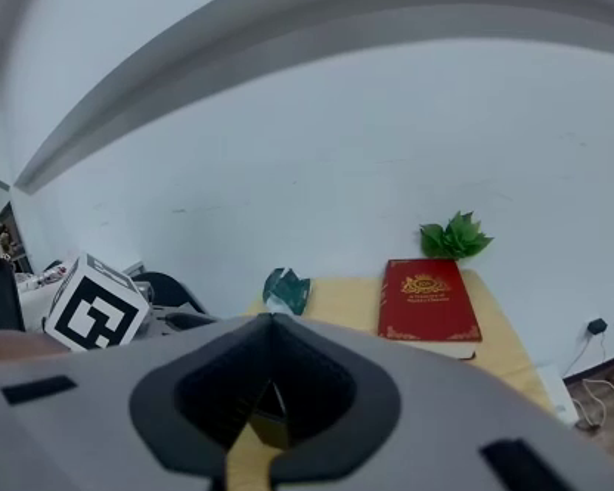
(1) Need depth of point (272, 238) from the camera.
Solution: 68.2cm
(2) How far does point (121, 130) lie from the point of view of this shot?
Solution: 64.5cm
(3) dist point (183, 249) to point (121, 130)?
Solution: 57.9cm
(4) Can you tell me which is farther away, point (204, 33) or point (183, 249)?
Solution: Point (183, 249)
